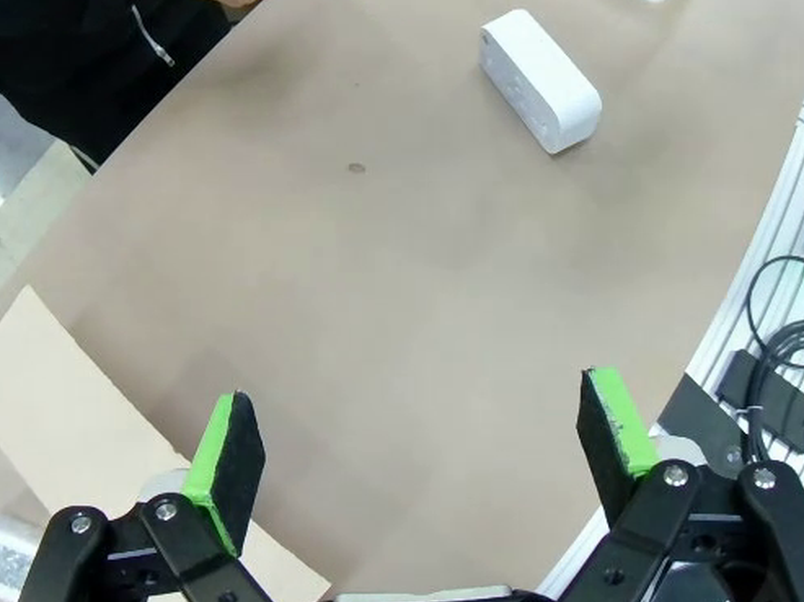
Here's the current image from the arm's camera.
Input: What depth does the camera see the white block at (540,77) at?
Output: About 50.0 centimetres.
